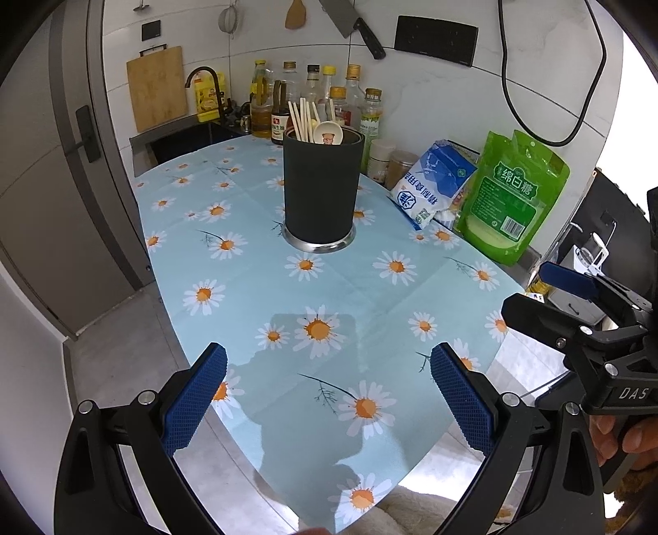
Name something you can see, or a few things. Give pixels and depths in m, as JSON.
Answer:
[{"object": "black holder", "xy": [322, 187], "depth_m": 0.305}, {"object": "white spoon", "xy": [327, 134], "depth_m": 0.326}, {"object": "counter", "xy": [255, 288], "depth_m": 0.325}]

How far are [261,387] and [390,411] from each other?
0.449 ft

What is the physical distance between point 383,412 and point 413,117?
52.8 centimetres

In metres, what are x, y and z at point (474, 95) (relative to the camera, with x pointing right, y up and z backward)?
(0.257, 0.321, -0.313)

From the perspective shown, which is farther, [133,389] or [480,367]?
[133,389]

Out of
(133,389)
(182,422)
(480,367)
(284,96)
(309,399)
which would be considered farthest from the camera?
(133,389)

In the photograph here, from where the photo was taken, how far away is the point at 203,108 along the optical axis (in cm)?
86.6

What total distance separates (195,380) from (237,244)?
0.33 m

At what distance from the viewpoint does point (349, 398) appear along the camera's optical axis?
0.24 meters

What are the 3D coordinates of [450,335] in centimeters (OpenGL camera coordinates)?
(15.5, -7.7, -29.5)

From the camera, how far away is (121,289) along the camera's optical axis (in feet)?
3.84

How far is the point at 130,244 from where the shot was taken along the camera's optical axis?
1.08 m

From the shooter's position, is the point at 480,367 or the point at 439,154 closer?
the point at 480,367

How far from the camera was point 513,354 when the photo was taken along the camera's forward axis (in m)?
1.18

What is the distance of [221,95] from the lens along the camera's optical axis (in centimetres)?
86.4

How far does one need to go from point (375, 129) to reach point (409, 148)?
0.09m

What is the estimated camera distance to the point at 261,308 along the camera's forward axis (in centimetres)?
30.6

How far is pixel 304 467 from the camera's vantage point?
0.618 ft
